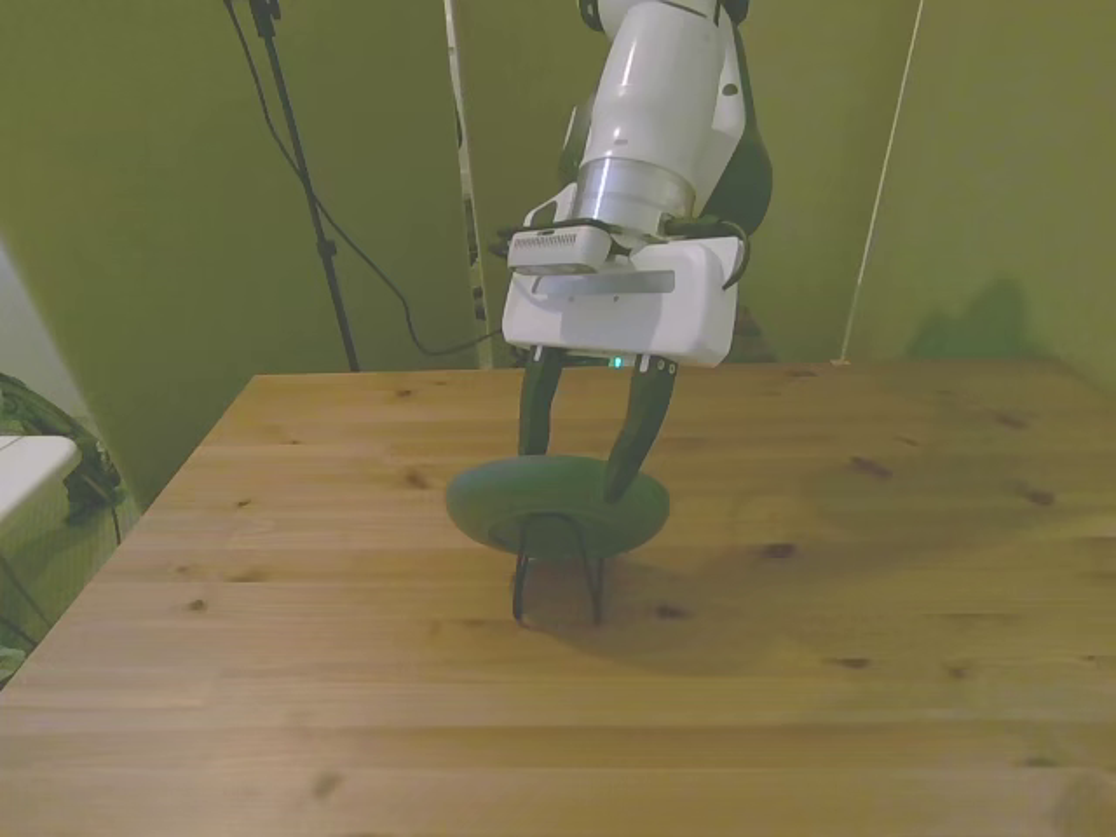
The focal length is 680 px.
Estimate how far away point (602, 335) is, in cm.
46.4
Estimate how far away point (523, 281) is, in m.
0.536
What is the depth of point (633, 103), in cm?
45.6
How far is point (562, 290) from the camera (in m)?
0.503
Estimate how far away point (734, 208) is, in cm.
55.2
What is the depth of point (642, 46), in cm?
45.7
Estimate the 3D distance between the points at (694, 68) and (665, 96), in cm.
3.1
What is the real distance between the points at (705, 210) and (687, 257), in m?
0.155
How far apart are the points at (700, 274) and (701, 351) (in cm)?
4.7
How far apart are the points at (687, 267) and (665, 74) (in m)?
0.140
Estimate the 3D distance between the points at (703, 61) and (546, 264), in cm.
17.5
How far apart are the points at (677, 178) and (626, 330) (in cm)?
11.0
